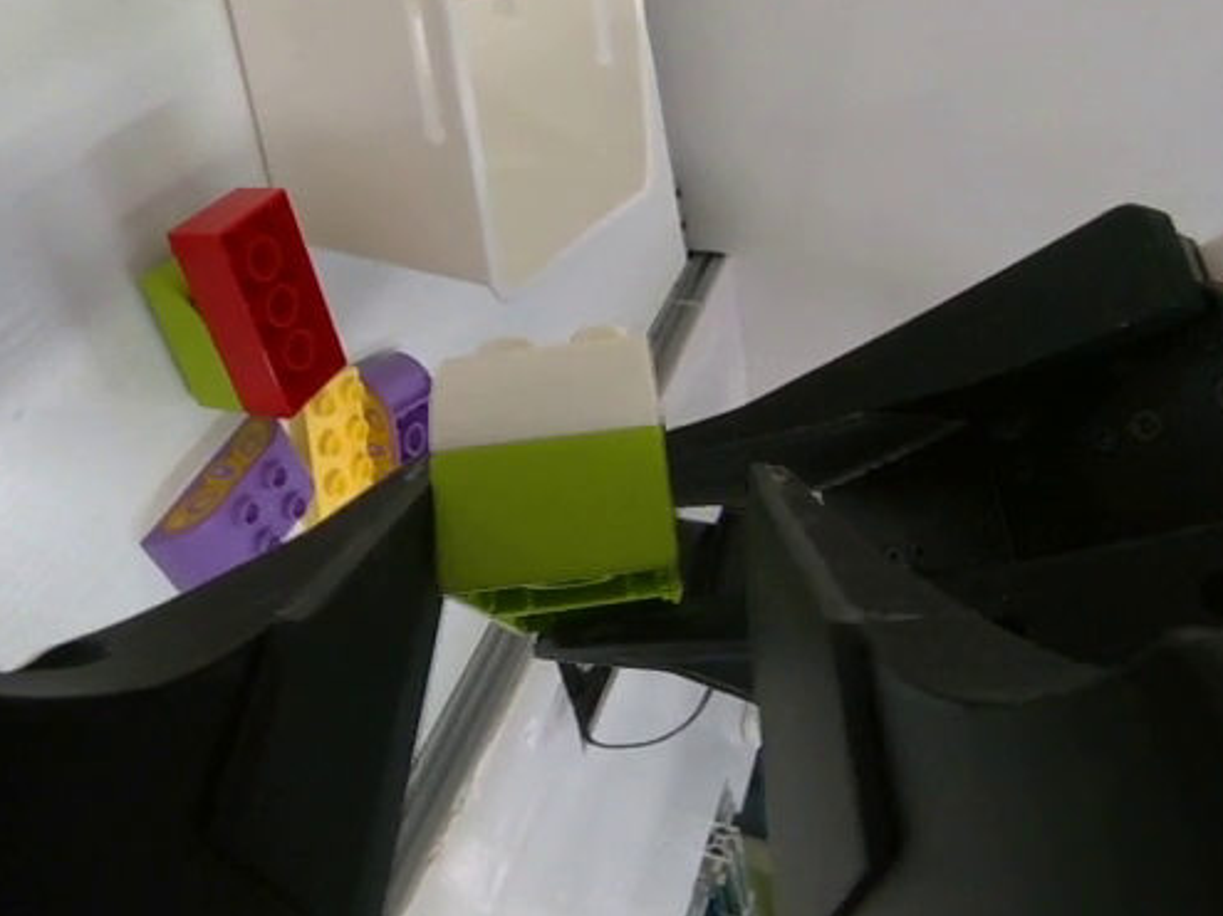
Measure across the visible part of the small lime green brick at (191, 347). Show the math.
Physical size ≈ 4.7 cm
Edges: (156, 268), (218, 406)
Apparent size = √((218 - 156)² + (406 - 268)²) = 151 px
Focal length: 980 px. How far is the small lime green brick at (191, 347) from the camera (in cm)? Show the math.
Distance from the camera = focal length · physical size / apparent size = 980 · 4.7 / 151 = 30.5 cm
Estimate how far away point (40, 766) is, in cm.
5.0
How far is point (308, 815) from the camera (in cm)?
8.4
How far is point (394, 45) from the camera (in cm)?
28.8
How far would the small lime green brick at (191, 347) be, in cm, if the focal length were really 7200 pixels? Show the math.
Distance from the camera = focal length · physical size / apparent size = 7200 · 4.7 / 151 = 224.1 cm
